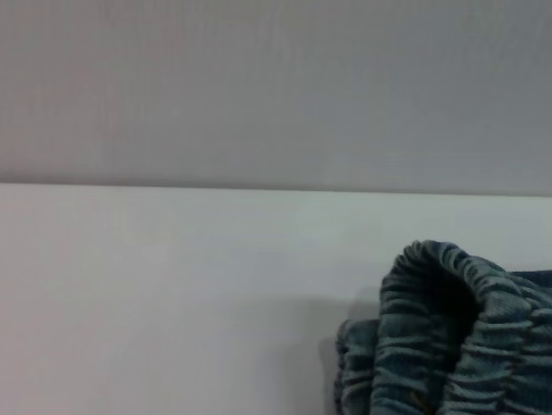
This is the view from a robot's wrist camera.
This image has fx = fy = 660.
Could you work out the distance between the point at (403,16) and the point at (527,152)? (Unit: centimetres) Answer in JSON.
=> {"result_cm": 10.3}
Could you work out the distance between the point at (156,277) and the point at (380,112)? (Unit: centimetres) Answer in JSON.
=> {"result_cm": 12.0}
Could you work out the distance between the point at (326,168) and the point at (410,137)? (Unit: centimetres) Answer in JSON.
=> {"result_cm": 4.2}
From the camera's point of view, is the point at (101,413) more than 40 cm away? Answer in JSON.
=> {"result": false}
